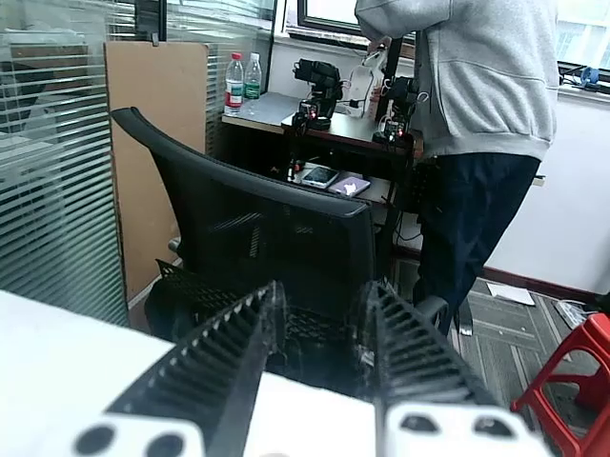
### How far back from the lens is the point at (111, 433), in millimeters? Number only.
73

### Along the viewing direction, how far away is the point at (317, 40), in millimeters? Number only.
1814

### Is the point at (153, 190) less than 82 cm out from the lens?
No.

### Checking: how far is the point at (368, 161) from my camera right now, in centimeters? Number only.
128.0

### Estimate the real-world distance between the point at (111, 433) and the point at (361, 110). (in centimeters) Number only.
140.4

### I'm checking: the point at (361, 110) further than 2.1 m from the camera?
No.

